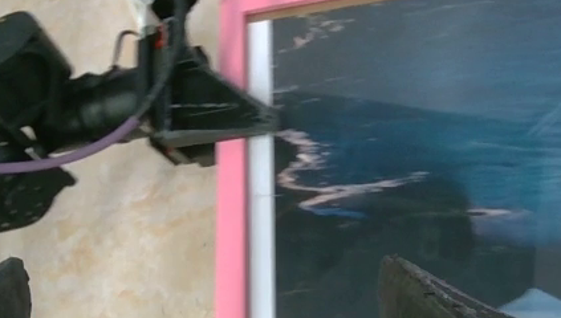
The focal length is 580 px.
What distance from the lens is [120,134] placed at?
412mm

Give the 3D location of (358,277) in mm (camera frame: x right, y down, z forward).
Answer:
(52, 80, 389)

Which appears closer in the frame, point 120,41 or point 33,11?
point 120,41

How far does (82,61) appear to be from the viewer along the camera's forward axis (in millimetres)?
697

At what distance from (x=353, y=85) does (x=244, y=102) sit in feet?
0.286

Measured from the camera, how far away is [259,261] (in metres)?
0.419

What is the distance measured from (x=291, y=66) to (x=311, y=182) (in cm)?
9.9

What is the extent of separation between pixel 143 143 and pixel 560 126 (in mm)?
388

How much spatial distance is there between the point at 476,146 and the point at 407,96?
0.061m

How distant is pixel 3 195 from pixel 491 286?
34.4cm

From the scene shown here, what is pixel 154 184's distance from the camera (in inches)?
22.57

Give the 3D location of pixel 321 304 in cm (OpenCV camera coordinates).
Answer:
(2.7, 9.9, 39.2)

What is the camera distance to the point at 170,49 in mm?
422

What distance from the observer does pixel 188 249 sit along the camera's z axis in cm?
52.7

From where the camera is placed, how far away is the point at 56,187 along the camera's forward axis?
0.437 m

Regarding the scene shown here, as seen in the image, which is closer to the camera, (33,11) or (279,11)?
(279,11)

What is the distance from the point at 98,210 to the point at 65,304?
0.105 metres

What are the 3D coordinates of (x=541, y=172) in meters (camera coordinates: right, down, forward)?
(0.163, 0.009, 0.378)

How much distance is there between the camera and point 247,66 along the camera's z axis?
477mm

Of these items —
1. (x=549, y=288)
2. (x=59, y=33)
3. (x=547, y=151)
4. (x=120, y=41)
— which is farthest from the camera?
(x=59, y=33)

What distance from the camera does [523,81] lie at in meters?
0.403

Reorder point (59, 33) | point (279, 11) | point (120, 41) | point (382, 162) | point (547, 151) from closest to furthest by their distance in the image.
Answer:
point (547, 151) < point (382, 162) < point (279, 11) < point (120, 41) < point (59, 33)

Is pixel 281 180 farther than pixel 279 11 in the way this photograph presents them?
No
